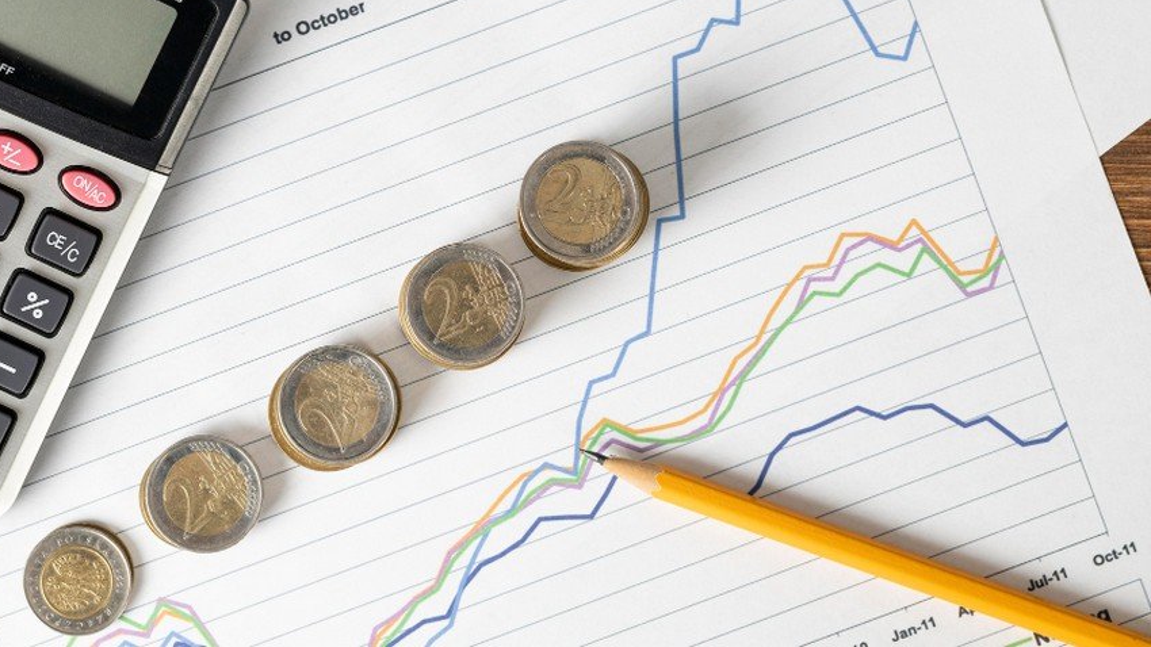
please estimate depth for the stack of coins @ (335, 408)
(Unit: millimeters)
~318mm
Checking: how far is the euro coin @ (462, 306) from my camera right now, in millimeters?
~320mm
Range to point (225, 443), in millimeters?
~320mm
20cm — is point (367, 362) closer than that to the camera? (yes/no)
no
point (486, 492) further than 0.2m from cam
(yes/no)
yes
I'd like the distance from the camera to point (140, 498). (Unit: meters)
~0.321m
